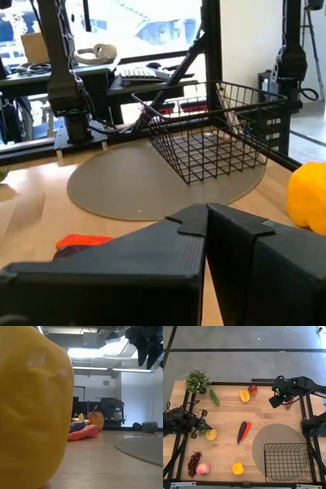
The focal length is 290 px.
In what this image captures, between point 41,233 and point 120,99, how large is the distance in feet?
2.898

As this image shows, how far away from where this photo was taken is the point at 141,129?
31.51 inches

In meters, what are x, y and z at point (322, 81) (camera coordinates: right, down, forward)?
(1.840, -0.933, 3.268)

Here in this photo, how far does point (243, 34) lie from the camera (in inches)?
114.22

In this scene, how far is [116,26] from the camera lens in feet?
8.296

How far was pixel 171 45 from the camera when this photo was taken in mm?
2710

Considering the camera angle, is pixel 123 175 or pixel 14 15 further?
pixel 14 15

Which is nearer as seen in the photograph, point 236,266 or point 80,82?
point 236,266

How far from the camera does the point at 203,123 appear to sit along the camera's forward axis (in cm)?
83.1

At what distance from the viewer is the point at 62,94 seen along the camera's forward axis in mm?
669

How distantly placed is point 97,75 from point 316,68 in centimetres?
295.8

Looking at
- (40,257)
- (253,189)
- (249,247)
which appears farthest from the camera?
(253,189)

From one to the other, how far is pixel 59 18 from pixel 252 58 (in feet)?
9.040

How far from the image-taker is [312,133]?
8.710 ft

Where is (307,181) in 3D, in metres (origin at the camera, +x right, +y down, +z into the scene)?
(0.173, 0.022, 0.340)

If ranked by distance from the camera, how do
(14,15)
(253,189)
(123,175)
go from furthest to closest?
(14,15), (123,175), (253,189)

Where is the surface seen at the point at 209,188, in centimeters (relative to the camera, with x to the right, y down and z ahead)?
(7.9, 4.2, 49.4)

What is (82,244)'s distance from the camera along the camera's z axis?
352 mm

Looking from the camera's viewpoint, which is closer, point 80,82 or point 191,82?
point 80,82

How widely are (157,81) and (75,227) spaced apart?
3.175 ft

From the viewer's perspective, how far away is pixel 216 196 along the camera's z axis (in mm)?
461

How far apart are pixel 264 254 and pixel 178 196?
42.2 centimetres

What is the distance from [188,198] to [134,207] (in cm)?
8.5
